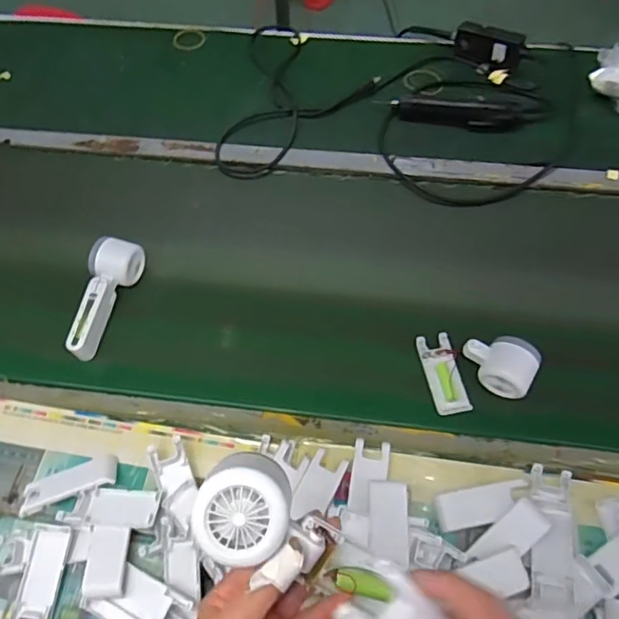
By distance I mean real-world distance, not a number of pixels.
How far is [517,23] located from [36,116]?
212.2 centimetres

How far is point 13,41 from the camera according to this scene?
3.414 ft

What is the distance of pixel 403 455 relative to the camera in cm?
61.8

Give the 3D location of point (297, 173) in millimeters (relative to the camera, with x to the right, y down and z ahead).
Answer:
(-19, -214, 866)

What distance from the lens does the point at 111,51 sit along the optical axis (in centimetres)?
103.9

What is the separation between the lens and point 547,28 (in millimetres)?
2319

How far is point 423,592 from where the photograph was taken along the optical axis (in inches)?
11.36

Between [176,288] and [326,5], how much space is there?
2.049 metres

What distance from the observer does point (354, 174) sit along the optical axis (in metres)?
0.869

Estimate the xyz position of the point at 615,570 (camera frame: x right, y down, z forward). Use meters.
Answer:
(0.301, 0.256, 0.540)

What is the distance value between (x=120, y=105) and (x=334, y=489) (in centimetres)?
79.9

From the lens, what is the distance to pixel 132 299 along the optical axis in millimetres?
760

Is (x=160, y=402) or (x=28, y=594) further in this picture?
(x=160, y=402)

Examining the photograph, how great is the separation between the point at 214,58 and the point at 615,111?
0.704 metres

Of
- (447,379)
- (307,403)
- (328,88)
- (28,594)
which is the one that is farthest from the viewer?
(328,88)

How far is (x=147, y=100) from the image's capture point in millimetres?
1020

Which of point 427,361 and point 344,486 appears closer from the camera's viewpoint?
point 344,486

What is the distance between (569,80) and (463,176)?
291 mm

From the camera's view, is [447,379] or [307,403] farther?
[307,403]

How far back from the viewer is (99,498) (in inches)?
23.24

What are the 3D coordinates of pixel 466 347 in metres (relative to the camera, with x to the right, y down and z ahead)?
(0.189, 0.046, 0.662)

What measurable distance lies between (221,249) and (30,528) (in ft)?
1.422

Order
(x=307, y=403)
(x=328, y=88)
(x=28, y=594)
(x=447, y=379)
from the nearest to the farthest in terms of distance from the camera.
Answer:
(x=28, y=594), (x=447, y=379), (x=307, y=403), (x=328, y=88)
